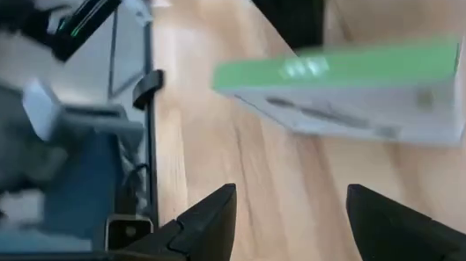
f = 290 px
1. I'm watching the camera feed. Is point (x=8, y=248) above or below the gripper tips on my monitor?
below
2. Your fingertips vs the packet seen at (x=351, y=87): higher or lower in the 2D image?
lower
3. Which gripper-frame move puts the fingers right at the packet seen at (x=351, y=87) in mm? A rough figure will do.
right: 24 millimeters, up: 38 millimeters and forward: 18 millimeters
